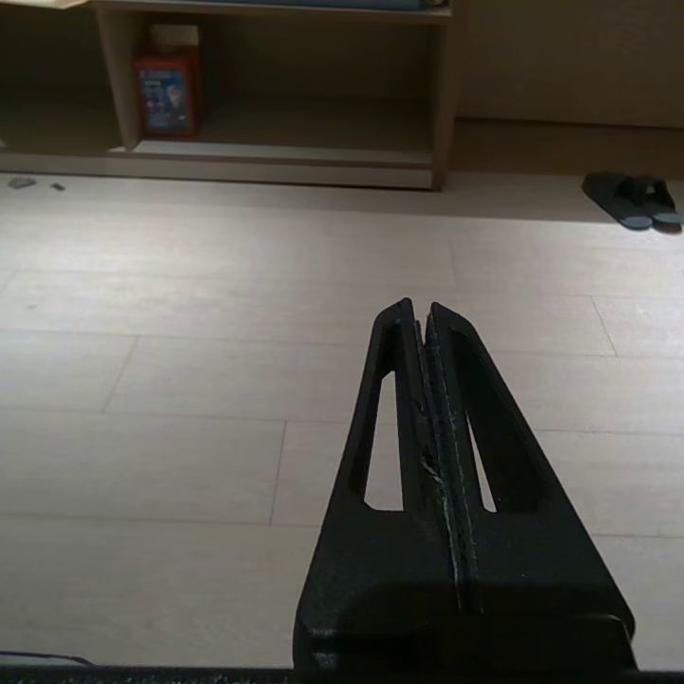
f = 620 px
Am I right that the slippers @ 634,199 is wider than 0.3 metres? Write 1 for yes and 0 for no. 0
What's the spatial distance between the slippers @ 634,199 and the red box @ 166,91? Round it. 1.2 metres
